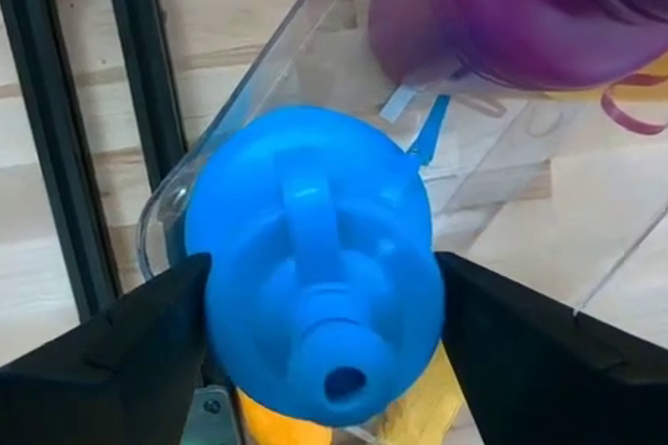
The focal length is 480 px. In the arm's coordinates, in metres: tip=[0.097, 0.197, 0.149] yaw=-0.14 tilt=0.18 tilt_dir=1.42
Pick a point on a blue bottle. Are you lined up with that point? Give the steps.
Blue bottle: at (313, 256)
Going straight down, the gripper lands at: (325, 269)
Offset right in the picture ≈ -0.004 m
Offset up in the picture ≈ 0.013 m
Picture right, in the arm's axes = (cos(yaw), sin(yaw)) = (cos(-0.14), sin(-0.14)) = (0.990, -0.140)
Picture up, in the arm's axes = (-sin(yaw), cos(yaw)) = (0.140, 0.990)
Move = offset right × picture right + offset up × picture up = -0.004 × (0.990, -0.140) + 0.013 × (0.140, 0.990) = (-0.002, 0.013) m
Goal = tip + move = (0.097, 0.197) + (-0.002, 0.013) = (0.095, 0.210) m
Length of the move = √((-0.002)² + 0.013²) = 0.013 m
Lined up (within 0.02 m)? 0.013 < 0.02, so yes
